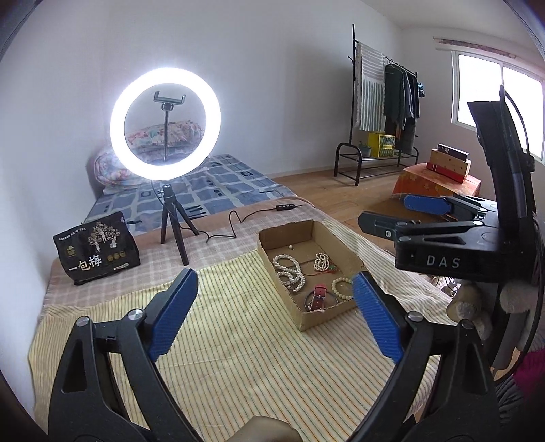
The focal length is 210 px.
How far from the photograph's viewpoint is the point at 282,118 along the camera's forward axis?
181.6 cm

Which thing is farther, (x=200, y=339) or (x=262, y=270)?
(x=262, y=270)

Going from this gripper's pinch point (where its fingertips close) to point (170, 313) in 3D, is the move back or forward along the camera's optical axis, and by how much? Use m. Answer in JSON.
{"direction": "back", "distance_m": 0.048}

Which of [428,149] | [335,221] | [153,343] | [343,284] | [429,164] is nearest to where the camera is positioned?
[153,343]

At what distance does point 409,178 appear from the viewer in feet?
4.743

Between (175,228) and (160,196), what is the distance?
1.689 feet

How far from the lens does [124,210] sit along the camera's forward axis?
766 mm

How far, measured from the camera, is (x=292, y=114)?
72.19 inches

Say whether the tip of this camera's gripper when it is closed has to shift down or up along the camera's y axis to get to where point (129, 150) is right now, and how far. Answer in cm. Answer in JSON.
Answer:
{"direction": "up", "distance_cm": 17.6}

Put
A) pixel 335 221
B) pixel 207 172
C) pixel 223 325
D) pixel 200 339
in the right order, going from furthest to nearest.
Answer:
pixel 207 172 > pixel 335 221 > pixel 223 325 > pixel 200 339

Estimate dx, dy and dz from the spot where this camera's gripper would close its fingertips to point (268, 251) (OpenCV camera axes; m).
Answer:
(-0.011, 0.057, 0.397)

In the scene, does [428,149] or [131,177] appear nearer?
[131,177]

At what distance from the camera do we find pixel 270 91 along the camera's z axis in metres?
1.636

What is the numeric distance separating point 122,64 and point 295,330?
1859mm

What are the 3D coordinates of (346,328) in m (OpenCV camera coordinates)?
(0.134, 0.208, 0.325)

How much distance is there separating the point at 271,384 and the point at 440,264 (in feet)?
0.960

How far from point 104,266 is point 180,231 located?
0.777 feet

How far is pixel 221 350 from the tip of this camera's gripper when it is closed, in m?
0.264

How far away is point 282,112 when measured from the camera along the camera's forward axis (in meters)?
1.782

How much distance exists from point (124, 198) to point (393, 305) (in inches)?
46.27

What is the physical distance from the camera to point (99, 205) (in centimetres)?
83.0

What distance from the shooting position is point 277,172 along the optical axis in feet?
6.741

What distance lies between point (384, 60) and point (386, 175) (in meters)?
1.403

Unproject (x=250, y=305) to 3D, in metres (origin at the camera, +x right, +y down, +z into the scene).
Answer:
(-0.044, 0.177, 0.381)

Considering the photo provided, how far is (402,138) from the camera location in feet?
6.769

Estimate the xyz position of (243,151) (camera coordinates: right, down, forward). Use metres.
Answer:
(-0.261, -0.563, 1.785)

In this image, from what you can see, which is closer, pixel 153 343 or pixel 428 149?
pixel 153 343
